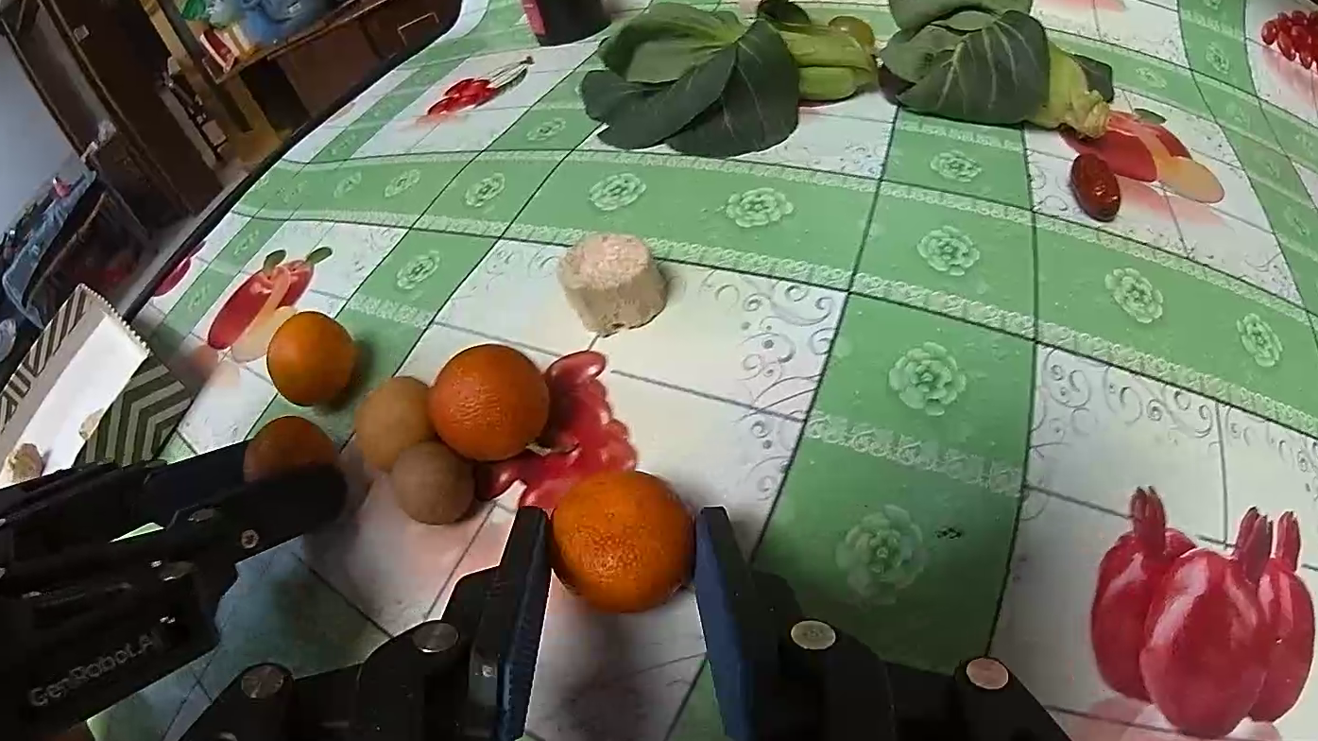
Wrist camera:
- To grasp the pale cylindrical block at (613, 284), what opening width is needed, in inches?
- Approximately 1.1 in.
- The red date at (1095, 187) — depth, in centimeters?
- The depth is 14.3 cm.
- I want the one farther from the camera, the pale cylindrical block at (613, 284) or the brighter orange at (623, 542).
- The pale cylindrical block is the more distant one.
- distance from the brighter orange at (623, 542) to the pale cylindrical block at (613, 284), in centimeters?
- Approximately 8.0 cm.
